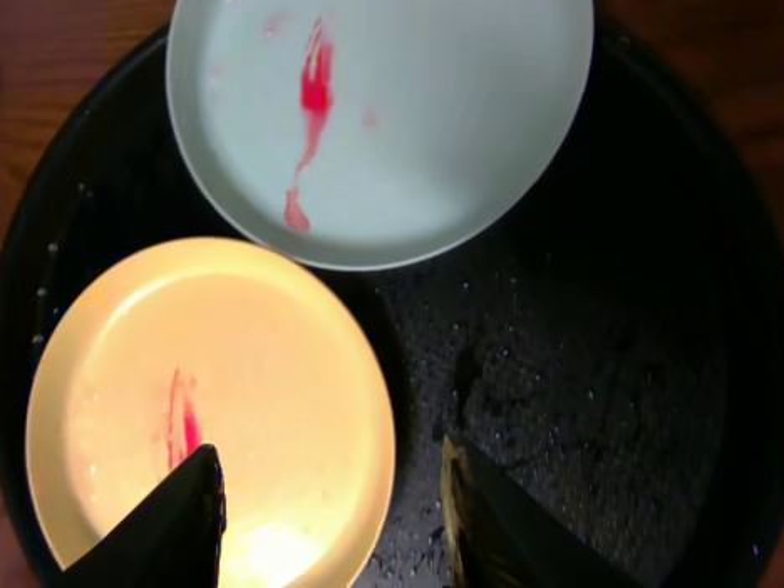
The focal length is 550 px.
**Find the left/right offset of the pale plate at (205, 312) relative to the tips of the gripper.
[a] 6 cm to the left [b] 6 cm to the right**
a

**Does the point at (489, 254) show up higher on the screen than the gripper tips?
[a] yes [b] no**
a

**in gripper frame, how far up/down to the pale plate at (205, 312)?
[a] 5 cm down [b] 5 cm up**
a

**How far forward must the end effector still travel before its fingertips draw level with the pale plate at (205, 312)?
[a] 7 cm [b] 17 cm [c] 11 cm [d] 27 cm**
b

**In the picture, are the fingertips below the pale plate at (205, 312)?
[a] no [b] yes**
b

